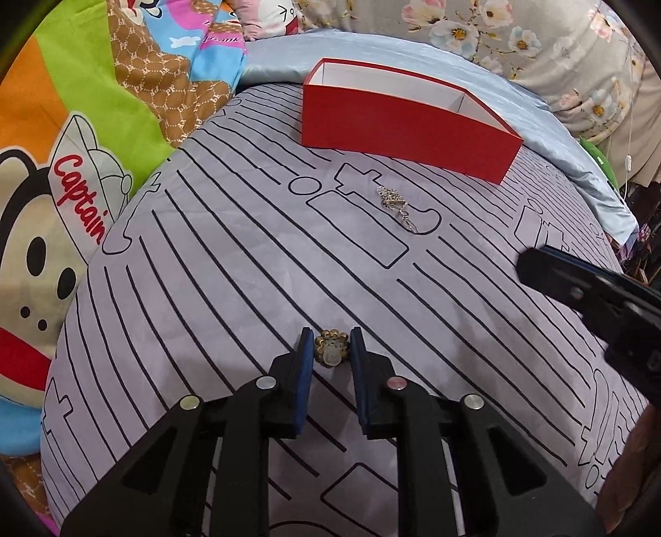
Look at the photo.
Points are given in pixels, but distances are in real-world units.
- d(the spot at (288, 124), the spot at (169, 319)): 9 inches
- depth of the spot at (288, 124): 10 inches
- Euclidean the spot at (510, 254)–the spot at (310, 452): 8 inches
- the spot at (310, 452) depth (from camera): 4 inches
